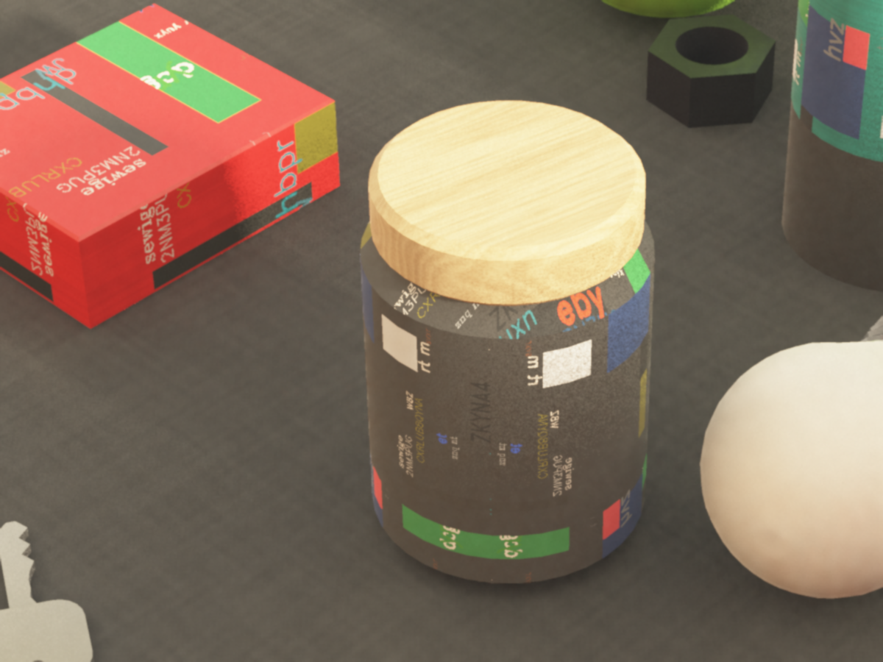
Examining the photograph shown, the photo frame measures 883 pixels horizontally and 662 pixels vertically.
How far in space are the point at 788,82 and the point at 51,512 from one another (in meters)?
0.265

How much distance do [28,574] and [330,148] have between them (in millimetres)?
167

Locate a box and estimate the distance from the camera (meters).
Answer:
[149,160], 0.649 meters

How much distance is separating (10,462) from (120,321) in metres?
0.059

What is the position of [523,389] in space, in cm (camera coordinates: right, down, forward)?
(1.7, 1.2, 52.1)

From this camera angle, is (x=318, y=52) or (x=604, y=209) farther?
(x=318, y=52)

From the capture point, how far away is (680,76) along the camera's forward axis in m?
0.701

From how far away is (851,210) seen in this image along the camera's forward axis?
0.635 m

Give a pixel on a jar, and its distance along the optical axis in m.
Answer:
(508, 340), 0.513 m

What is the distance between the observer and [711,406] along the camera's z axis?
24.06 inches

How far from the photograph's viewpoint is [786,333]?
63.3 cm

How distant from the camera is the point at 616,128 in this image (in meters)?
0.709

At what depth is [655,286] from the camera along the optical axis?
25.59 inches

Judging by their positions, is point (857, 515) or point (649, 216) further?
point (649, 216)

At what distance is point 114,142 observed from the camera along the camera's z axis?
0.656 metres

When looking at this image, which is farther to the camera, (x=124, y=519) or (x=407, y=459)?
(x=124, y=519)

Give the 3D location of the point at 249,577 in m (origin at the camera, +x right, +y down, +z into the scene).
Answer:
(-0.044, 0.056, 0.567)

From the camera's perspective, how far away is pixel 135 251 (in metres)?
0.639

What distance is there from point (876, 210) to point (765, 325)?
0.132ft
